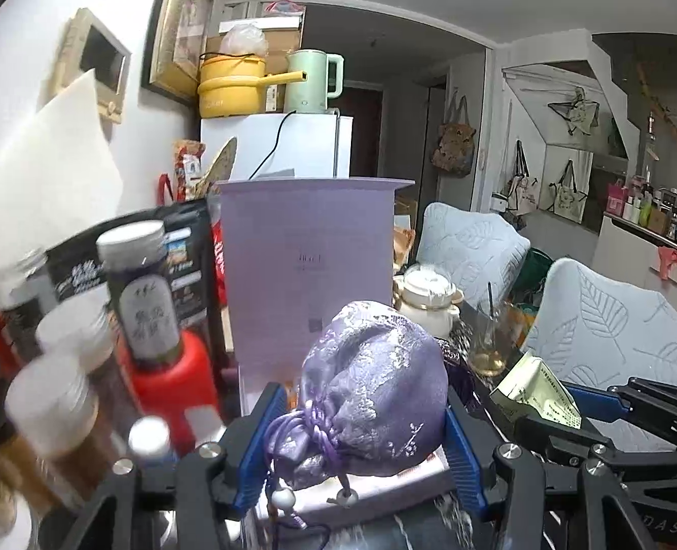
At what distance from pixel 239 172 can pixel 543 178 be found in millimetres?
2164

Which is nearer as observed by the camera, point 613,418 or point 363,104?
point 613,418

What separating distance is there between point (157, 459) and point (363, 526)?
20.9cm

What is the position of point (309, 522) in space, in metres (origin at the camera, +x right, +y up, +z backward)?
(-0.031, -0.224, -0.217)

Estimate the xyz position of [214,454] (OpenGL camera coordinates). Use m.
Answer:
(-0.036, -0.049, -0.071)

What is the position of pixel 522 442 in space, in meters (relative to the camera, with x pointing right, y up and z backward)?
(0.090, -0.080, -0.116)

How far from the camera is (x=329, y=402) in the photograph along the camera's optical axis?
88mm

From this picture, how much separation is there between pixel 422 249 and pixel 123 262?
90.8 cm

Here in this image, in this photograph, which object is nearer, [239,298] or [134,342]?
[134,342]

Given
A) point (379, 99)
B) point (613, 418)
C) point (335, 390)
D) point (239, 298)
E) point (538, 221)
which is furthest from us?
point (379, 99)

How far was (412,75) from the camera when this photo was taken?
272.2 centimetres

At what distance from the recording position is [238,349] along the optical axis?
0.38 metres

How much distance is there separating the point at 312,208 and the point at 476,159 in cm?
190.1

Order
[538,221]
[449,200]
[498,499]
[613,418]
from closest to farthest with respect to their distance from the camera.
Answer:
[498,499]
[613,418]
[538,221]
[449,200]

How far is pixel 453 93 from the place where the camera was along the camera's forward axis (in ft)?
6.91

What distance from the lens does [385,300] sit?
1.407 ft

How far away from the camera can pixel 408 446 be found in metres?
0.08

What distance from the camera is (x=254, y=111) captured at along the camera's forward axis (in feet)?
2.95

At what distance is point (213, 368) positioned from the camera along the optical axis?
38.9 cm

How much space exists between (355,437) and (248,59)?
104.6cm

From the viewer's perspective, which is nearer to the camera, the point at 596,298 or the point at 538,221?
the point at 596,298

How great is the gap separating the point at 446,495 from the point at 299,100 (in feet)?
3.58

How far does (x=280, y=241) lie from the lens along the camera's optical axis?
371mm
